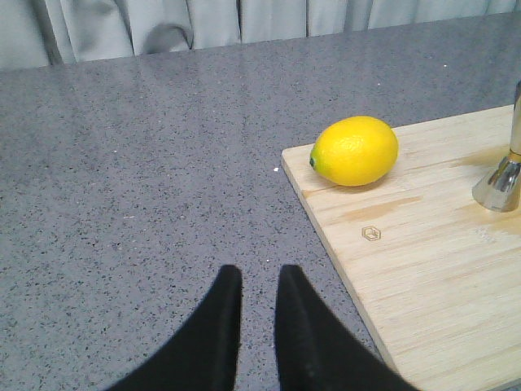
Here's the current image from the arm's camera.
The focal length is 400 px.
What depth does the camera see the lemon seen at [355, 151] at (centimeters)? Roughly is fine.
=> About 36 centimeters.
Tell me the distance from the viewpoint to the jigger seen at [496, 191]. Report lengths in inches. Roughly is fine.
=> About 15 inches.
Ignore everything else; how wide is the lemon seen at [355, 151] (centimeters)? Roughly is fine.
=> About 7 centimeters.
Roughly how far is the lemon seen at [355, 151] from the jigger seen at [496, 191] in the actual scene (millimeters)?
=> About 139 millimeters.
